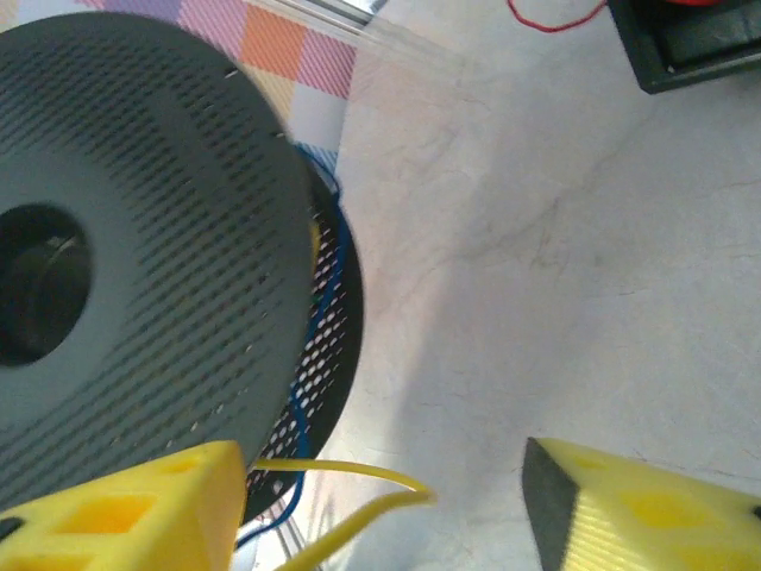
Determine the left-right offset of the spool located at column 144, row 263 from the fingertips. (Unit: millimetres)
Left 69 millimetres
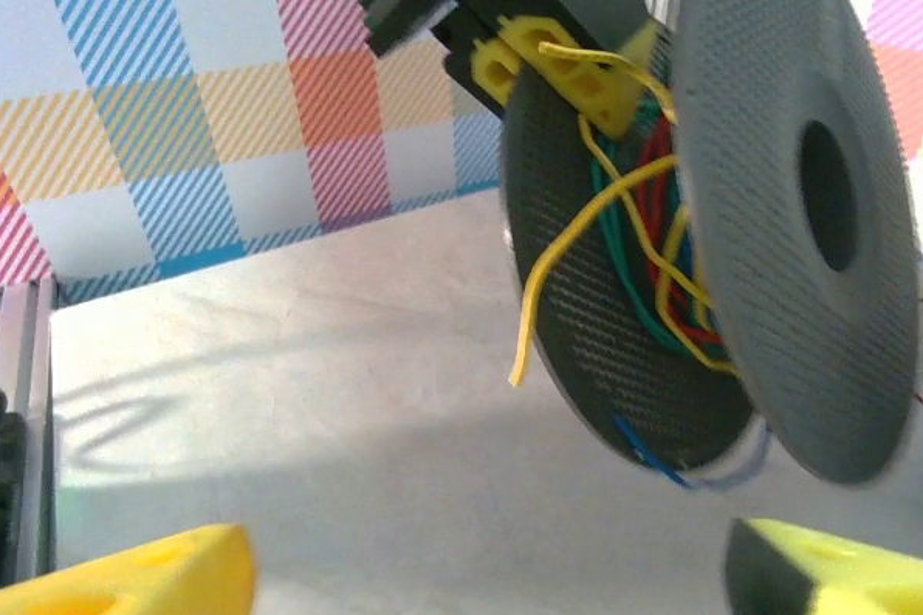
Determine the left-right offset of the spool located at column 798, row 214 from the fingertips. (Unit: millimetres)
Right 94 millimetres
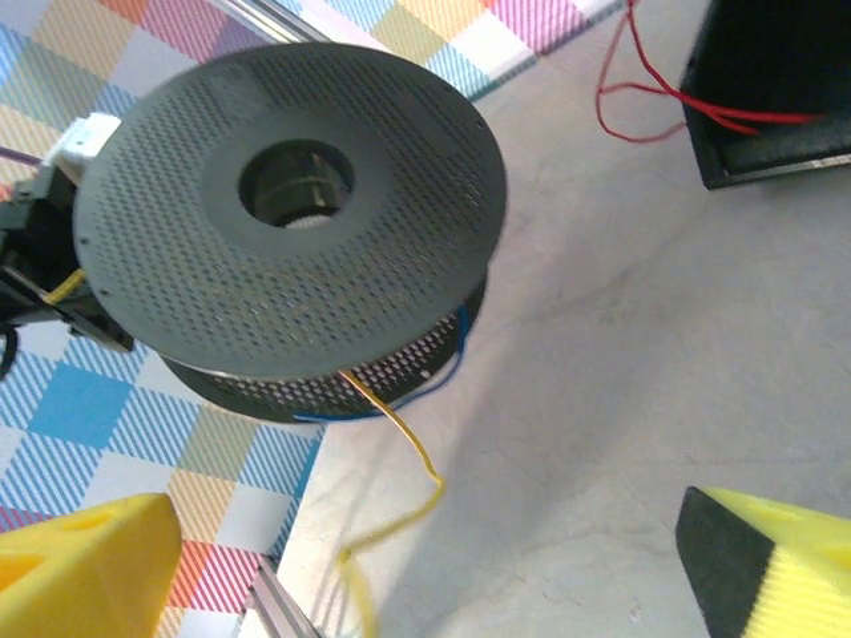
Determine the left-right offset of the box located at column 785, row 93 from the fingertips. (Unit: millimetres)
Right 237 millimetres
